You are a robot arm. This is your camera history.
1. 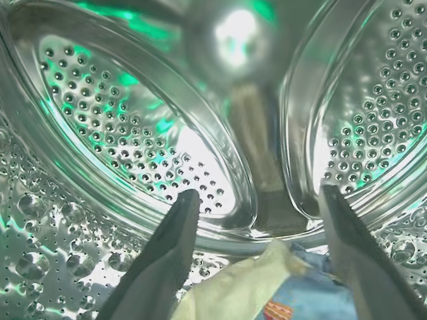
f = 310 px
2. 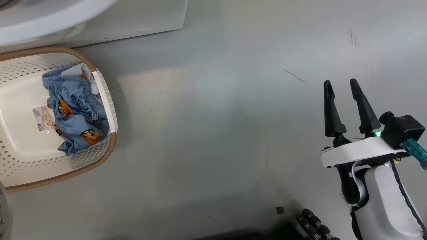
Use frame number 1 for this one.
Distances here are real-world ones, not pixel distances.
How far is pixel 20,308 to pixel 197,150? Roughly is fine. 23 cm
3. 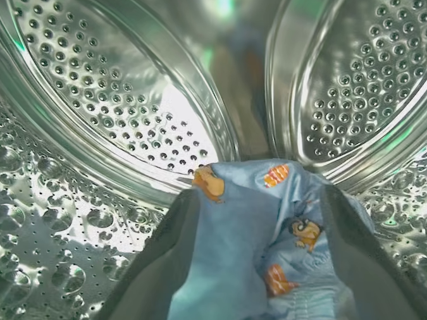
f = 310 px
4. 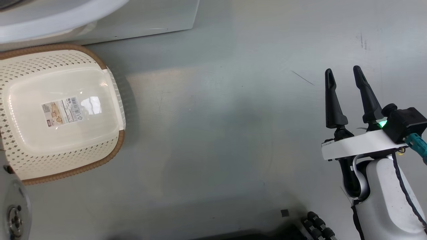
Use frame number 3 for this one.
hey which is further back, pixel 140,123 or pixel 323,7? pixel 140,123
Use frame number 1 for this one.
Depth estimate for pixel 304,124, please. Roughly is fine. 33 cm
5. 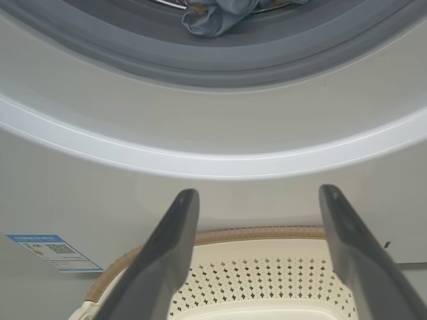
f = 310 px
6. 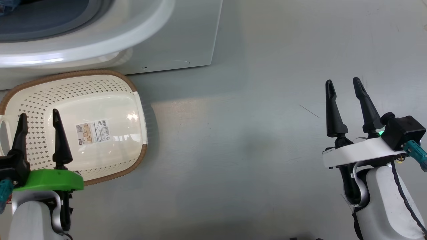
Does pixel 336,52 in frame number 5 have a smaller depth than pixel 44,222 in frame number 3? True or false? true
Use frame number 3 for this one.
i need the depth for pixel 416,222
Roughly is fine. 26 cm
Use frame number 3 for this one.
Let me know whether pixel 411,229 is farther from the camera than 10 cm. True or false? true
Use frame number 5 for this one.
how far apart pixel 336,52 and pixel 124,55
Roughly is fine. 15 cm
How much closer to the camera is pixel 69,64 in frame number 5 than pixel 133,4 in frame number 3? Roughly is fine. 8 cm
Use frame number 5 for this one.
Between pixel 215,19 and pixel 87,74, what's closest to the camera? pixel 215,19
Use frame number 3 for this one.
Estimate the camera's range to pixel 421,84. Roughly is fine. 31 cm
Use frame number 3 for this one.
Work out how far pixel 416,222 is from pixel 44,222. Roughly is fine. 35 cm
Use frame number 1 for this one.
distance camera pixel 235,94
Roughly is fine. 33 cm
